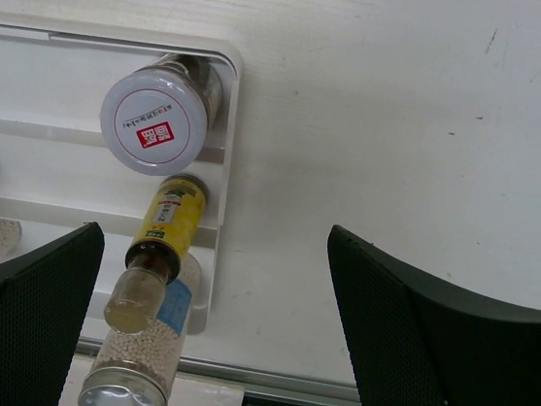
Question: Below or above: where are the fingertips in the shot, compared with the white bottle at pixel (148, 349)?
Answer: above

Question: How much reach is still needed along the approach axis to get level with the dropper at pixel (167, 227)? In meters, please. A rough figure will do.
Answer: 0.06 m

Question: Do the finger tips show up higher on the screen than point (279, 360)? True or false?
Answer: true

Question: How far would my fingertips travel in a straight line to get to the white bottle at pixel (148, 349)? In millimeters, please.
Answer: 160 mm

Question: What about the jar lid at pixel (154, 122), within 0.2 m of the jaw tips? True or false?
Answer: true

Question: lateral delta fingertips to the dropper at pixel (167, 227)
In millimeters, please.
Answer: left: 37 mm

